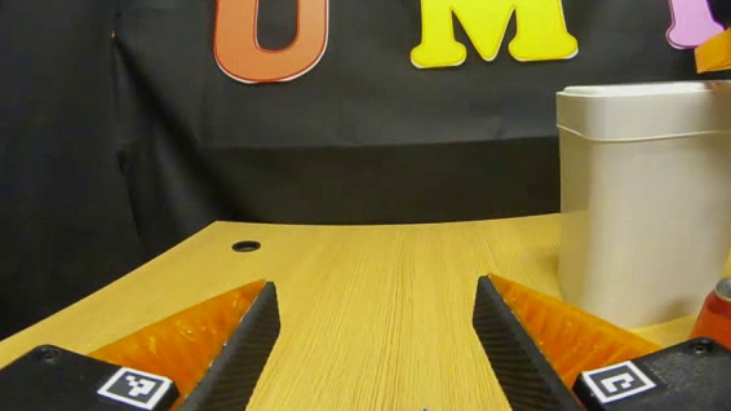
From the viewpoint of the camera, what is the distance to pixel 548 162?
70.3 centimetres

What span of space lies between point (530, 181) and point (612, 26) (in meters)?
0.388

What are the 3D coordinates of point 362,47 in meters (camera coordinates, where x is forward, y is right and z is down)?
(0.725, -0.007, -0.337)

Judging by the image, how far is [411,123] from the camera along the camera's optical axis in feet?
2.398

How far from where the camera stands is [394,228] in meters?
0.739

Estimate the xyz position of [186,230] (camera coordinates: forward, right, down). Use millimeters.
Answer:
(858, -391, 79)

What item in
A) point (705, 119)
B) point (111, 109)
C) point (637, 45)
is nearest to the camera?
point (705, 119)

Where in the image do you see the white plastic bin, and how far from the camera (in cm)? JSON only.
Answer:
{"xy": [652, 210], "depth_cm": 30.5}

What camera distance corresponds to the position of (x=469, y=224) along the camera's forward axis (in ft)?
2.380

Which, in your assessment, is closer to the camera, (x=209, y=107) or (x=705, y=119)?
(x=705, y=119)

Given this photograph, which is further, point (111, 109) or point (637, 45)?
point (111, 109)

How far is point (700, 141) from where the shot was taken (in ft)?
0.881

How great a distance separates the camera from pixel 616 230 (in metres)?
0.324

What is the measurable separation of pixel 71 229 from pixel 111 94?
1.138 ft

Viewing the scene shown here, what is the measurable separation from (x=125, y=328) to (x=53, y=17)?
0.728 metres

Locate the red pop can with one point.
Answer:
(730, 312)

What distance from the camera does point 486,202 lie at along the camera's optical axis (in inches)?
29.33

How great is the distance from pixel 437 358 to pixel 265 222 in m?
0.546

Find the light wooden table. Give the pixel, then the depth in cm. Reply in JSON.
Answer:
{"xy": [358, 286], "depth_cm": 53.3}

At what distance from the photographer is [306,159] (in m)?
0.773
